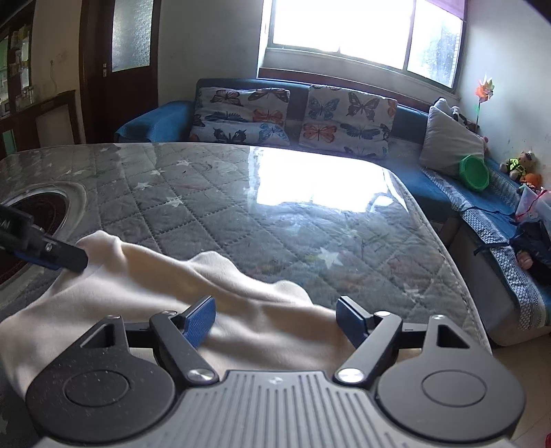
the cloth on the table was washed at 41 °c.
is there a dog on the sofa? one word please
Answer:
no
Who's closer to the camera, the spot at pixel 234,48 or the spot at pixel 385,246?
Answer:
spot at pixel 385,246
Farther one, the blue sofa at 430,193 or the spot at pixel 208,89?
Answer:
spot at pixel 208,89
Which one is less deep in the scene, the point at 475,172 or the point at 138,293?
Answer:
point at 138,293
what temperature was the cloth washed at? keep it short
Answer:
41 °c
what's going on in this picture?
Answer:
a crumpled cream cloth lies on a grey table in front of a black gripper, with blue seating and cushions under a bright window behind it.
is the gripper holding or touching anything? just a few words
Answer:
nothing clearly held, cloth right by it
